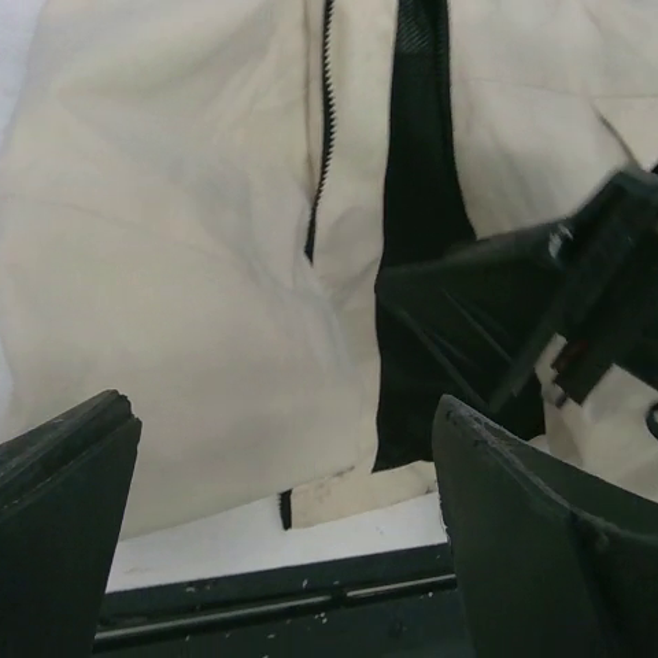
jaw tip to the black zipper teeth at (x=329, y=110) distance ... 9.6 inches
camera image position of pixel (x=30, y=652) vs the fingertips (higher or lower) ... lower
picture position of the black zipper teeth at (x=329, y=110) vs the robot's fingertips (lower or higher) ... higher
